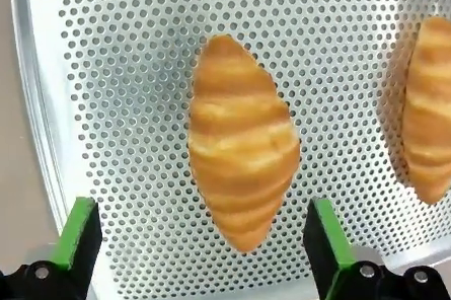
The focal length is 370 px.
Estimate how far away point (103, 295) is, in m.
0.273
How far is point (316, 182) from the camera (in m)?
0.261
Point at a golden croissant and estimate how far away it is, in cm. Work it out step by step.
Position in the image: (244, 142)
Endpoints: (190, 158), (292, 123)
Size in the image = sqrt((292 - 190)^2 + (158 - 123)^2) = 108 px
True size: about 6.3 cm
Distance from the camera = focal length * true size / size in the image = 370 * 6.3 / 108 = 21.6 cm
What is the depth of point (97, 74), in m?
0.231
